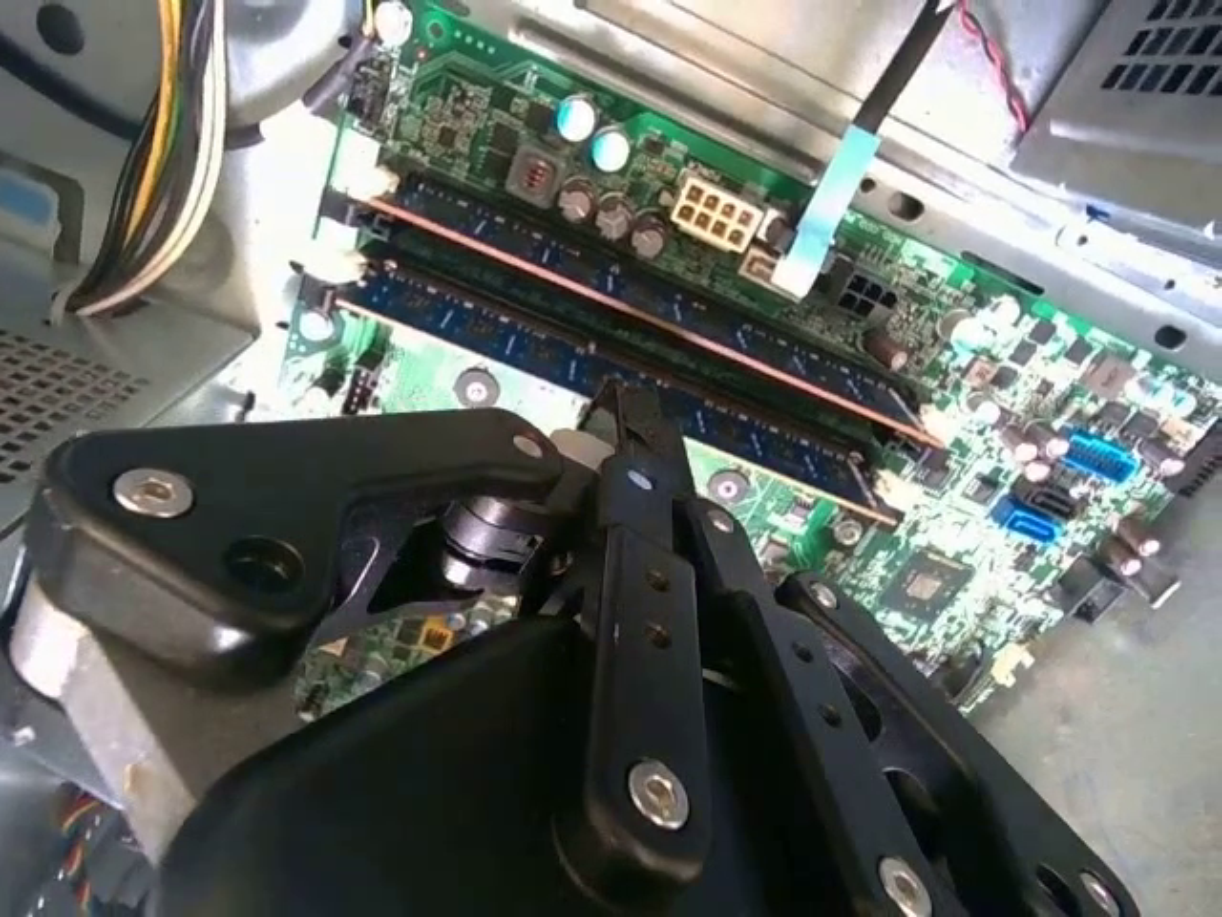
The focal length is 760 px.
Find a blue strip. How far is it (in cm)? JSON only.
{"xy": [795, 276], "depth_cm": 16.3}
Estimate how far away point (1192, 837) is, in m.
0.182
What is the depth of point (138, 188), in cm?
17.2
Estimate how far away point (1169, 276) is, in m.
0.198
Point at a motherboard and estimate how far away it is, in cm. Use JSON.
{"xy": [919, 434], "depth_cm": 17.0}
